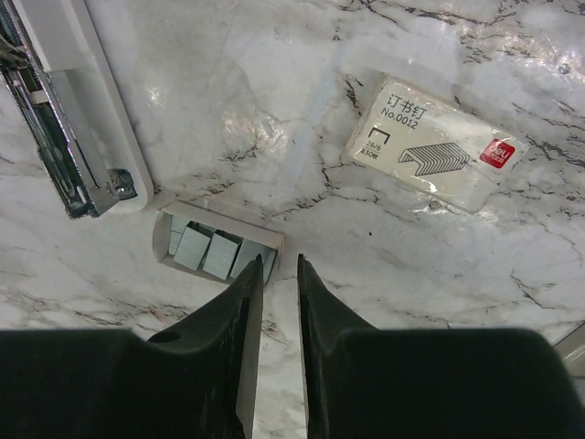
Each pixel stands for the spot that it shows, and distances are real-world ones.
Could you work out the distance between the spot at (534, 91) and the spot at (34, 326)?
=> Roughly 299 millimetres.
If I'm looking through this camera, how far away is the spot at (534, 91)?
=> Roughly 125 millimetres.
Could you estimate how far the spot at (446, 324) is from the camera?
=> Roughly 179 millimetres.
